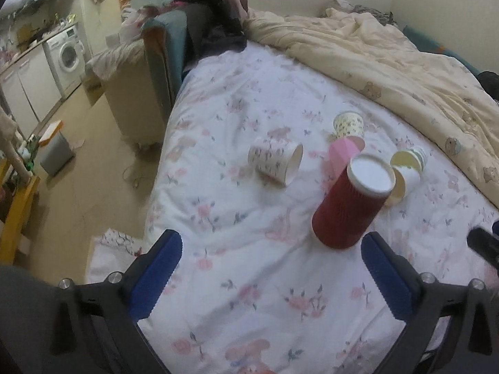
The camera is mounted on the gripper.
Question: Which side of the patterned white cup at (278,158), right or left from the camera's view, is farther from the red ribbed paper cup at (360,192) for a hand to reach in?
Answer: left

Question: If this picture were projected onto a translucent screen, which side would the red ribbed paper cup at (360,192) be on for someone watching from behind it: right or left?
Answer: left

